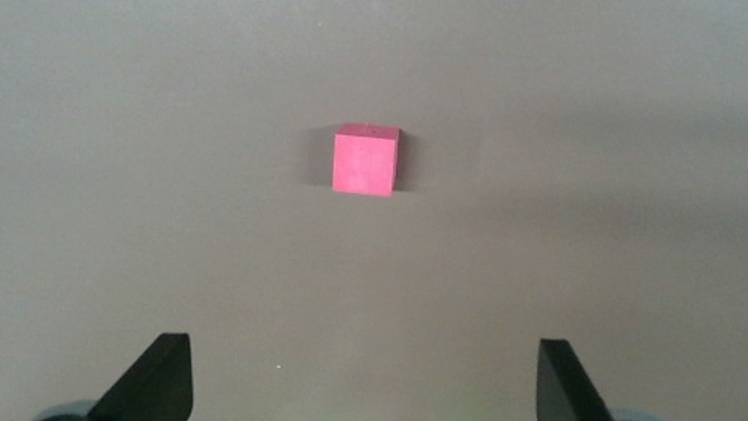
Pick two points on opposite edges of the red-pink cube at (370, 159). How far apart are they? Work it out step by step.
Physical span ≈ 6.2 cm
Edge pixels: (335, 156), (397, 162)
Apparent span = √((397 − 335)² + (162 − 156)²) = 62 px
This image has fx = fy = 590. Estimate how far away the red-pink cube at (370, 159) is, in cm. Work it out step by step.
Distance from the camera = focal length × physical span ÷ apparent span = 590 × 6.2 ÷ 62 = 59.0 cm
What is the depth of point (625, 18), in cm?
59.7
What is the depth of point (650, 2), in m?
0.592
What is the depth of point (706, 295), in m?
0.658
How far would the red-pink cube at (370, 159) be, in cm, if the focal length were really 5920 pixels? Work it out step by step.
Distance from the camera = focal length × physical span ÷ apparent span = 5920 × 6.2 ÷ 62 = 592.0 cm
